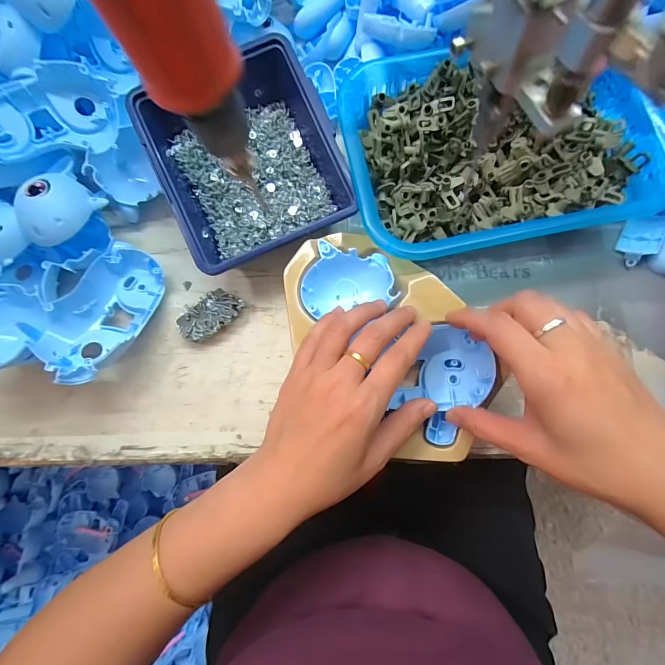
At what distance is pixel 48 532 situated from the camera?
69.7 centimetres

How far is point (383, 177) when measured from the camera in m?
0.318

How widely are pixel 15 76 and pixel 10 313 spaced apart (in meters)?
0.206

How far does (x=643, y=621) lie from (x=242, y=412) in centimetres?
115.9

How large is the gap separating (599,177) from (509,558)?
379mm

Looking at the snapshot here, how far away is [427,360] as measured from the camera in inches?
11.02

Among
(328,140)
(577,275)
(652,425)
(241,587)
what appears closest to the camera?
(652,425)

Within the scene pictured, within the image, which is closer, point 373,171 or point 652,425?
point 652,425

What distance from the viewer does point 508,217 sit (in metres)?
0.298

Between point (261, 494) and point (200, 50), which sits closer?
point (200, 50)

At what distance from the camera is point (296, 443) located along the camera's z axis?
21.6 cm

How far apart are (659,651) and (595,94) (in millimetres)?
1214

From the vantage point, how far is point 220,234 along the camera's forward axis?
32.3 centimetres

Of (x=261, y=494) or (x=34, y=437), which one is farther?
(x=34, y=437)

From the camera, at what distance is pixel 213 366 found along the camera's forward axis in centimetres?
32.0

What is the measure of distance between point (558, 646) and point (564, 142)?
113.1 cm

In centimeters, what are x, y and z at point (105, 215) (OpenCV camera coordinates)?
(-22.1, -11.3, 34.4)

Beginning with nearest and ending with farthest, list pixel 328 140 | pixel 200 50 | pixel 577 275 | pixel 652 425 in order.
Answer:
pixel 200 50
pixel 652 425
pixel 328 140
pixel 577 275

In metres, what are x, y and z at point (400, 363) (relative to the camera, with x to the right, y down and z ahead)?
(0.043, 0.020, 0.224)

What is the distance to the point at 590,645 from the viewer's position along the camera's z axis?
0.851 metres

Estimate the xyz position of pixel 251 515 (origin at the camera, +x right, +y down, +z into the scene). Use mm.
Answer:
(-49, 110, 212)

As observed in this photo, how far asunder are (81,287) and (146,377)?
0.094 m

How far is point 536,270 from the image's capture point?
1.071 feet
